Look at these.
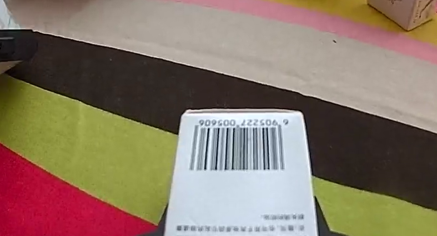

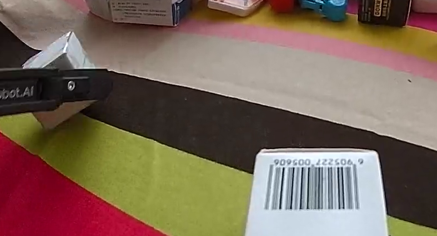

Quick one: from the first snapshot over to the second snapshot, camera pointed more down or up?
up
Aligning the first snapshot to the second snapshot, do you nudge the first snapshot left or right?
right
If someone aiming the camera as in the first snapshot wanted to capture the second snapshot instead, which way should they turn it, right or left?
left
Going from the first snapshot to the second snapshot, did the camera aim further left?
yes
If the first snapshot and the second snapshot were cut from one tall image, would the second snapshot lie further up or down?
up
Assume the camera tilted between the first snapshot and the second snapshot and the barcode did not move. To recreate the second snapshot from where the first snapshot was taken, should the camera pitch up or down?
up
